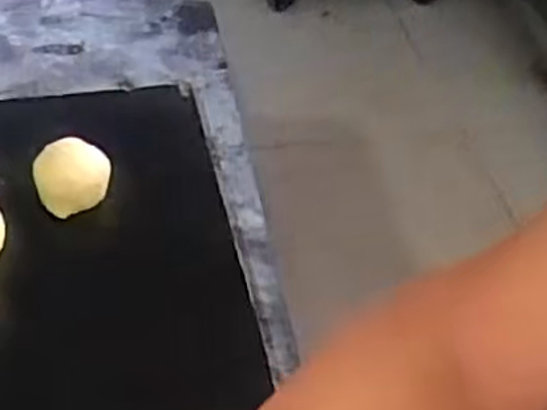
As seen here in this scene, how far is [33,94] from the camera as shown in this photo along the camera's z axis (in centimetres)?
99.8

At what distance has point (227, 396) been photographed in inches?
29.64

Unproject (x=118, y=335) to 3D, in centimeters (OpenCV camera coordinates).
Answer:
(-14.2, 11.8, 77.7)

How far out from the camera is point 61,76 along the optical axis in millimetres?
1030

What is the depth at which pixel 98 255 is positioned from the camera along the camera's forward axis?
0.825 metres

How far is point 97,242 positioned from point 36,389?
0.569 feet

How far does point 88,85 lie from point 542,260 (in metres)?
0.762

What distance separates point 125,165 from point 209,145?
0.106 metres

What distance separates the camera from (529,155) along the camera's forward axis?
7.799 feet

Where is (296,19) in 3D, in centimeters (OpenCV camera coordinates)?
(5.0, -52.4, 249.4)

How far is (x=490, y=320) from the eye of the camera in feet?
1.193

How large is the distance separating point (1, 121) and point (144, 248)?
249 millimetres

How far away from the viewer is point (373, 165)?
2254 mm

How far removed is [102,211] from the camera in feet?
2.836

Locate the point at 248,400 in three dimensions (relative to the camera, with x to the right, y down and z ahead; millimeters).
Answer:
(-26, 165, 755)

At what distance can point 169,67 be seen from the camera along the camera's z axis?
42.40 inches
